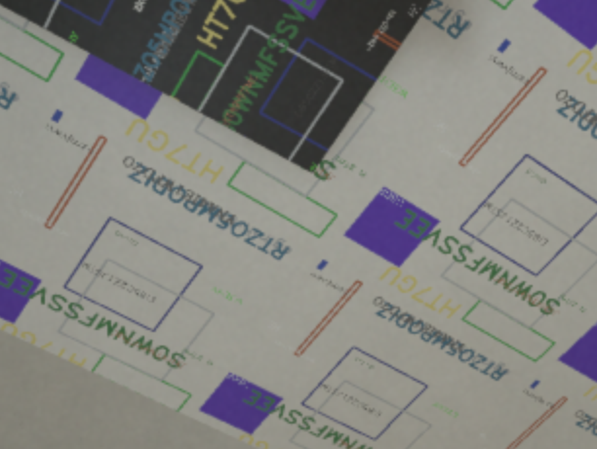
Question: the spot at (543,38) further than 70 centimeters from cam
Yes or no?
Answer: no

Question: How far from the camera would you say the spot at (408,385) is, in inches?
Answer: 20.1 inches

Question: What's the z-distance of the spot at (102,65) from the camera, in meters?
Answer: 0.406 meters

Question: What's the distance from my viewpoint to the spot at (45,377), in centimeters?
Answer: 180.1 centimeters

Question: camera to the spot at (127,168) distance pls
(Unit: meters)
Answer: 0.438 meters

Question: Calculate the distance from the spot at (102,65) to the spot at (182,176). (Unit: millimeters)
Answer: 72 millimeters

